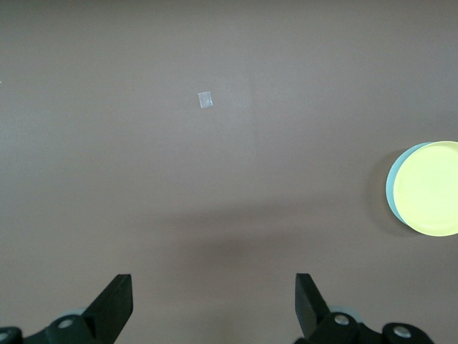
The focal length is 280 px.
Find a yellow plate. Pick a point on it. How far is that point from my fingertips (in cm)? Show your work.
Where the fingertips would meet: at (213, 280), depth ≈ 16.4 cm
Yellow plate: at (426, 177), depth ≈ 54.6 cm
Forward = object depth − fingertip depth = 54.6 − 16.4 = 38.2 cm
Right of the fingertips ≈ 39.9 cm
Down from the fingertips ≈ -5.8 cm
Distance = √(forward² + right² + down²) = √(38.2² + 39.9² + (-5.8)²) = 55.5 cm
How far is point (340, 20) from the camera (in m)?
0.52
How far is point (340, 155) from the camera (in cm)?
55.8
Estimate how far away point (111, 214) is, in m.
0.59
